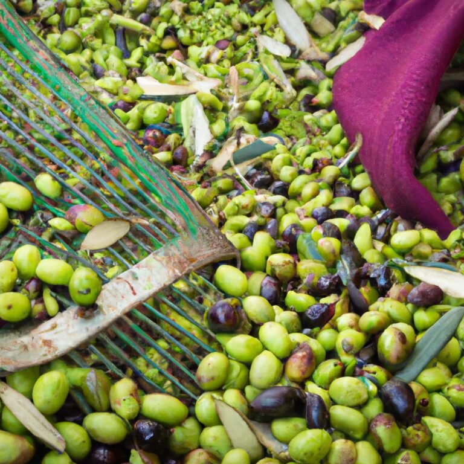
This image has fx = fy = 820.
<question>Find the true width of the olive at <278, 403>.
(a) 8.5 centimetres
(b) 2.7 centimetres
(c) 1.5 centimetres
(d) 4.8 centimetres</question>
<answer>(c)</answer>
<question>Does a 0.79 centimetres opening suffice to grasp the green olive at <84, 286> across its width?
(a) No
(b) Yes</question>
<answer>(a)</answer>
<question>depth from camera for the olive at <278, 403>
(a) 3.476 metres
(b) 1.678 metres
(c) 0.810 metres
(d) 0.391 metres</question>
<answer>(d)</answer>
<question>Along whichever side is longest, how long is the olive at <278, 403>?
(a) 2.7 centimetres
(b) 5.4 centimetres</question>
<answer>(a)</answer>
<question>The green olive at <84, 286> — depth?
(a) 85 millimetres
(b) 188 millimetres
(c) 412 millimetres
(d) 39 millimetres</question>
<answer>(c)</answer>
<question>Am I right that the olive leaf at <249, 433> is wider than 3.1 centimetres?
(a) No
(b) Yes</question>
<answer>(a)</answer>
